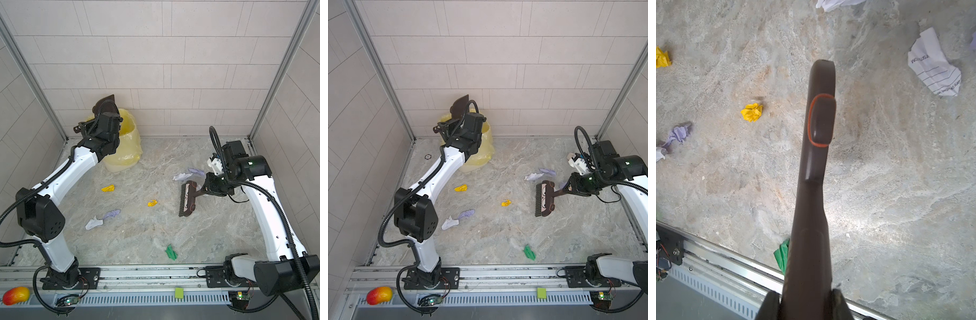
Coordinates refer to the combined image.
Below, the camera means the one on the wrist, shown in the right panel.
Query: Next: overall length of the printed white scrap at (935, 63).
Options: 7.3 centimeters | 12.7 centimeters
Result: 7.3 centimeters
